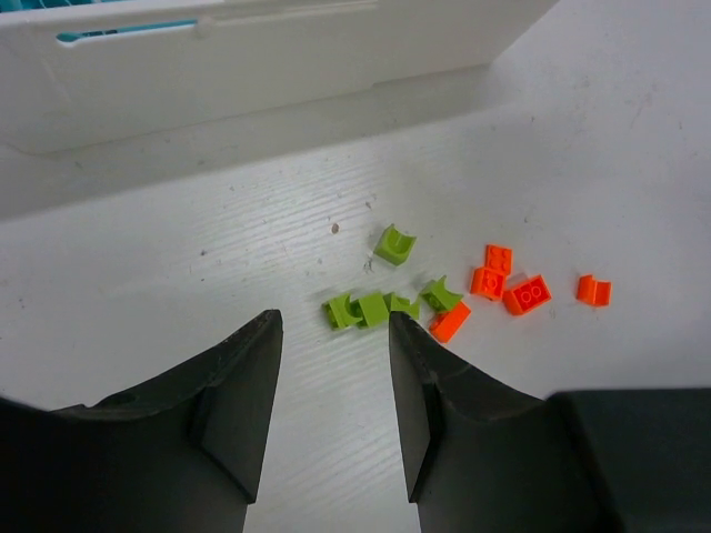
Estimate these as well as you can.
Of the green bricks near x=361, y=309 and the point at x=420, y=345, the one sitting further away is the green bricks near x=361, y=309.
Relative to the camera, the point at x=528, y=131 sits at a depth of 0.287m.
Looking at the point at x=510, y=208 and the point at x=411, y=414, the camera sits closer to the point at x=411, y=414.
Between the point at x=581, y=102 and the point at x=283, y=183, the one that lies farther from the camera is the point at x=581, y=102.
Looking through the camera, the point at x=240, y=348 is about 0.105m away.
From the point at x=510, y=208 to the green bricks near x=361, y=309 it is 0.123m.
